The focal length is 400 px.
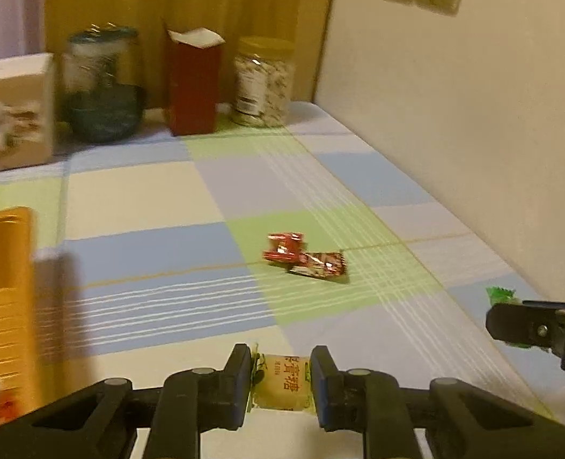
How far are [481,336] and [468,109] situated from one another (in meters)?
0.290

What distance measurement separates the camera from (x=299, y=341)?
11.89 inches

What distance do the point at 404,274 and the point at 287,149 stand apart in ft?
0.936

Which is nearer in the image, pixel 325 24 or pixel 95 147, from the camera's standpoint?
pixel 95 147

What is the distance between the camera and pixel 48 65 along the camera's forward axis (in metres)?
0.449

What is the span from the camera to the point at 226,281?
13.68 inches

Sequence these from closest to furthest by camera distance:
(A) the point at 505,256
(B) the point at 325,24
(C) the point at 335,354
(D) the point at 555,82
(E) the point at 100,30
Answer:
(C) the point at 335,354 < (D) the point at 555,82 < (A) the point at 505,256 < (E) the point at 100,30 < (B) the point at 325,24

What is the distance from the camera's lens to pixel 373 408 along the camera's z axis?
80 millimetres

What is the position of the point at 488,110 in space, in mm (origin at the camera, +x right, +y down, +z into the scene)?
(251, -149, 430)

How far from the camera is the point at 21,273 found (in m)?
0.235

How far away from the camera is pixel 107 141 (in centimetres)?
53.8

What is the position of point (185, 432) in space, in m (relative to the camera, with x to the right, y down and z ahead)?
(-0.019, 0.039, 0.070)

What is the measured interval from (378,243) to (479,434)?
367mm

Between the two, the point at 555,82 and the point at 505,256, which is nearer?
the point at 555,82

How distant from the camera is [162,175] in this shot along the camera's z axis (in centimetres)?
48.4

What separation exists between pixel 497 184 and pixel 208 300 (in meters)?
0.360

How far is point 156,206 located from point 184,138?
18.6 centimetres

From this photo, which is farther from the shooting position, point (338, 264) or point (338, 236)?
point (338, 236)

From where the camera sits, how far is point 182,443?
66mm

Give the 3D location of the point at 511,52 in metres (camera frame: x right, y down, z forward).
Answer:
(0.264, -0.210, 0.378)

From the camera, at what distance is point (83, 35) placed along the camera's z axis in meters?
0.465

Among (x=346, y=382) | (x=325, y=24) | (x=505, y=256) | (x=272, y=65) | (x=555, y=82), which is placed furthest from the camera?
(x=325, y=24)

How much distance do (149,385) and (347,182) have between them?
1.227ft
